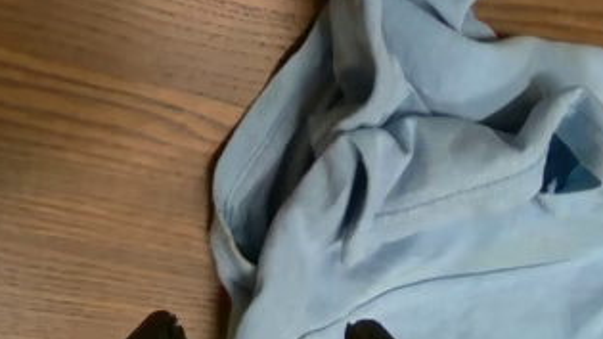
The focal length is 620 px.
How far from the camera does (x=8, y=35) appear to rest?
22.3 cm

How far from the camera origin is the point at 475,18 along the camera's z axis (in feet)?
0.913

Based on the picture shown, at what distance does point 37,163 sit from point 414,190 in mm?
158

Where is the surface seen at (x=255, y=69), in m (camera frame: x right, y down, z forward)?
(-0.020, -0.042, 0.258)

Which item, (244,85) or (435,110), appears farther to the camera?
(435,110)

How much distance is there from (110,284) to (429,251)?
14.6cm

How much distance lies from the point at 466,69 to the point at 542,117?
46 millimetres

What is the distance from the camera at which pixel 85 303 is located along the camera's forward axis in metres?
0.268

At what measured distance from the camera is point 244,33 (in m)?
0.251

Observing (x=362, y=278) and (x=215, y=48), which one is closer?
(x=215, y=48)

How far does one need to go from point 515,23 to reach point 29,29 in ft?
0.693

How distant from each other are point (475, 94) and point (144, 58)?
5.74 inches

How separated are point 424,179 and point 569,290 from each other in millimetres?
131

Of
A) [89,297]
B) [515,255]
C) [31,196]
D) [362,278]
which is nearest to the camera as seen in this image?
[31,196]

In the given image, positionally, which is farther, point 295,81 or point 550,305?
point 550,305

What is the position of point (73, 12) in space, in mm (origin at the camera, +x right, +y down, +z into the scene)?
(-86, -59, 227)

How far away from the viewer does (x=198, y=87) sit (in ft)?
0.827

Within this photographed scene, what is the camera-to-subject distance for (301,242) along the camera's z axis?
273 mm

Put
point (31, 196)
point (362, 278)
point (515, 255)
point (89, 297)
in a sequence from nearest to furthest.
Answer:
1. point (31, 196)
2. point (89, 297)
3. point (362, 278)
4. point (515, 255)

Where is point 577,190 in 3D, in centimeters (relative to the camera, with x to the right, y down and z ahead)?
(13.4, 1.0, 31.3)

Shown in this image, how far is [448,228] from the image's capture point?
297 mm

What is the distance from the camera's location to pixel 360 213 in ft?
0.887

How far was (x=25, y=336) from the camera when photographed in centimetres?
26.5
